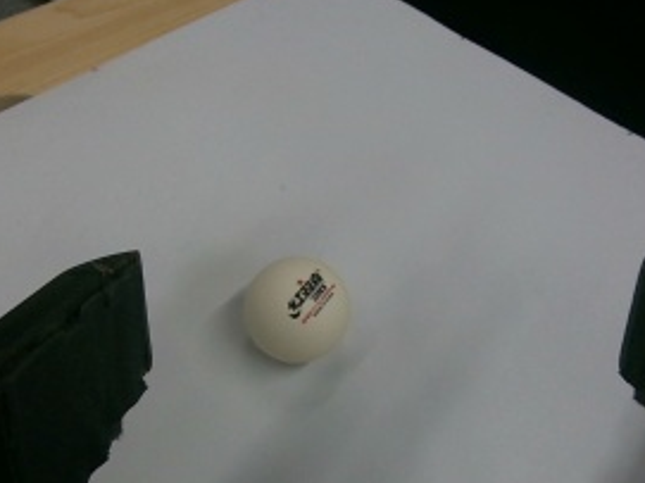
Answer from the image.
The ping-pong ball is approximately 3.7 cm in width.
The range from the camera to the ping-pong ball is 17.8 cm.
